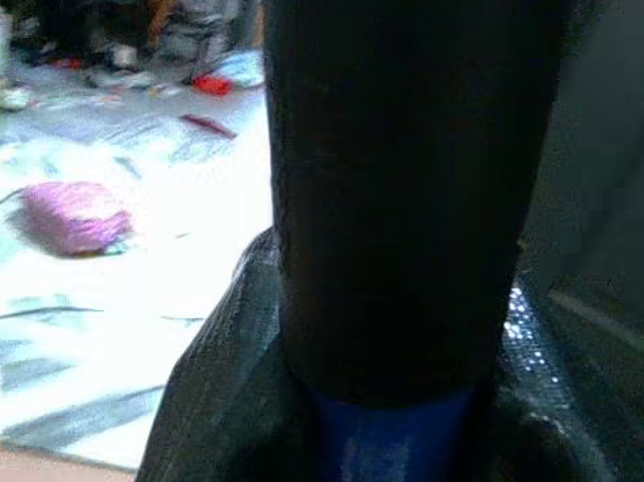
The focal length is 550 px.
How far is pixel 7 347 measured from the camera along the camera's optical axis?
1.172 metres

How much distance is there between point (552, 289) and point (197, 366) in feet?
2.575

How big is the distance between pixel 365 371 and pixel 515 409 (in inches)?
0.65

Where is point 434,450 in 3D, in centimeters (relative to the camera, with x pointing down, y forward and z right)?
(2.3, 6.4, 1.3)

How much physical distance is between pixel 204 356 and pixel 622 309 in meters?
0.783

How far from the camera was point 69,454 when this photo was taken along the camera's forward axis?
3.317 feet

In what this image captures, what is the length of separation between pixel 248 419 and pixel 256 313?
14 mm

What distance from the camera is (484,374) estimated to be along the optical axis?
6.2 cm

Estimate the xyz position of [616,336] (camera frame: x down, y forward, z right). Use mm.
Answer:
(126, 742, 389)

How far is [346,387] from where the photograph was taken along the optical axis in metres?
0.059

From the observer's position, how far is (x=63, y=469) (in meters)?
0.984

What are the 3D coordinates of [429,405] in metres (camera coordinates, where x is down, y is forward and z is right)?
(0.017, 0.059, 0.011)

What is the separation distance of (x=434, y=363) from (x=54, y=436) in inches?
45.16

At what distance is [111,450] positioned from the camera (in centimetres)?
103.8

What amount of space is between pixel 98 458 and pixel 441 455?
3.618 feet

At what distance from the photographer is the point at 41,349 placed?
119.1cm

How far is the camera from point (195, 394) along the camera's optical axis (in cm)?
6.1

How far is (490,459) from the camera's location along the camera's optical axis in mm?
62
